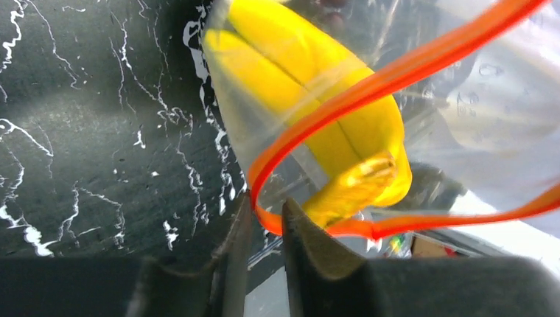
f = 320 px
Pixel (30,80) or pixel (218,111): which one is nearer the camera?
Pixel (30,80).
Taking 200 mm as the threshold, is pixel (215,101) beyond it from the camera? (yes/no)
Yes.
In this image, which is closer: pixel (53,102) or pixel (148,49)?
Pixel (53,102).
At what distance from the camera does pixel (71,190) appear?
Approx. 231 mm.
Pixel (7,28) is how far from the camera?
Approx. 178 mm.
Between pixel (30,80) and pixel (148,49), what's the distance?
Approx. 81 mm.
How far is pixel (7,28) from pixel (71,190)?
Approx. 113 mm.
